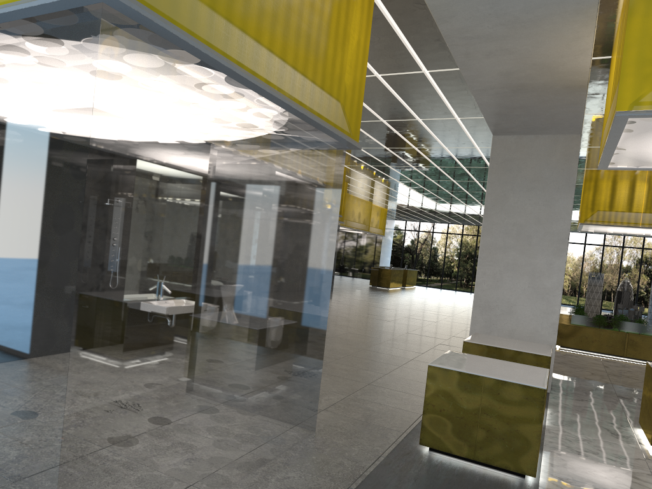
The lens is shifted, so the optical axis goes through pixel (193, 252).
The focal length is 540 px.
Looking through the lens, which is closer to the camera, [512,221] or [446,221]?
[512,221]

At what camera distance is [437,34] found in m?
8.25

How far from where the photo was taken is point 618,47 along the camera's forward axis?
6504 mm

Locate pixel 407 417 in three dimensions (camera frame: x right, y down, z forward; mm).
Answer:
(3320, 2571, 8487)

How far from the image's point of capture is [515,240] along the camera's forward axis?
38.4 feet

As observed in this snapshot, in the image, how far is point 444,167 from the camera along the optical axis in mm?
19778

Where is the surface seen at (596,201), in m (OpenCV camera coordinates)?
(12.82, -1.63, 17.28)

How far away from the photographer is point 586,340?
17595mm

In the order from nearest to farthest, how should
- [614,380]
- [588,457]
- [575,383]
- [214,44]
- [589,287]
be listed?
[214,44] → [588,457] → [575,383] → [614,380] → [589,287]

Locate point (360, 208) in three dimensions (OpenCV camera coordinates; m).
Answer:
(10.45, -2.78, 34.14)

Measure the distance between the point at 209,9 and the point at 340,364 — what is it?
9.39m

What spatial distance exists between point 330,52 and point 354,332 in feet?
39.8

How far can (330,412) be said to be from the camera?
8.30 metres

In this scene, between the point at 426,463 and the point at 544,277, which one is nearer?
the point at 426,463

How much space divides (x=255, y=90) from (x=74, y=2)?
2041mm

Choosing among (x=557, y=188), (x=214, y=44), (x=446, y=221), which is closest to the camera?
(x=214, y=44)

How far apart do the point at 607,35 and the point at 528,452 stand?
5.90m

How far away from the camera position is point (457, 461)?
6841 mm

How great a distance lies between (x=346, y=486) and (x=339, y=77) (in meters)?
4.62

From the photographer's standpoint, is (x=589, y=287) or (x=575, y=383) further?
(x=589, y=287)

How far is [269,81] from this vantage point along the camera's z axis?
506cm

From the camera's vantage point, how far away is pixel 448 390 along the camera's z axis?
6.84 meters

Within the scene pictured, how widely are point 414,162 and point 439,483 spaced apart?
50.8 ft
